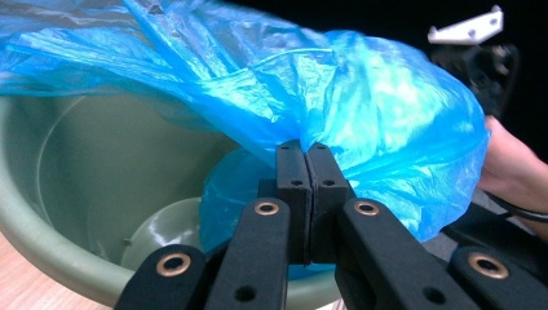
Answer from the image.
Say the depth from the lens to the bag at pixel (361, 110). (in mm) 146 mm
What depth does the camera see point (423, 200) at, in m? 0.129 m
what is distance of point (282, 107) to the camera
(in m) 0.133 m
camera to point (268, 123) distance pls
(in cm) 12.7 cm
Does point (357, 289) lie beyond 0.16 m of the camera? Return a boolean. False
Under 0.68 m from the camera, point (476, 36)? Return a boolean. True
